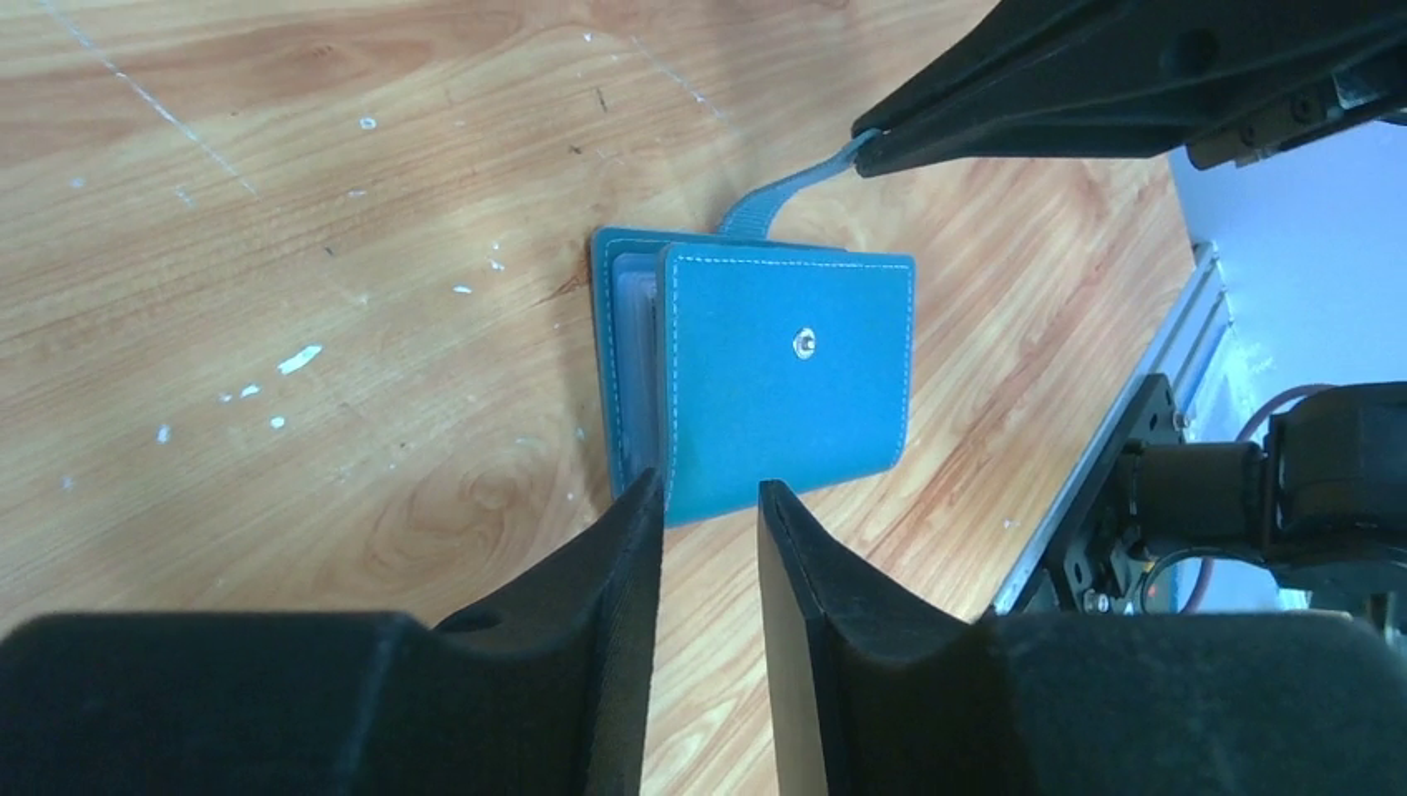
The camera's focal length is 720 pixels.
[request] Would a 4.3 centimetres slot accommodate the card holder at pixel 754,330 widthwise?
[reply] no
[request] The small white scrap at pixel 309,352 vs the card holder at pixel 754,330, which is nearer the lens?
[reply] the small white scrap
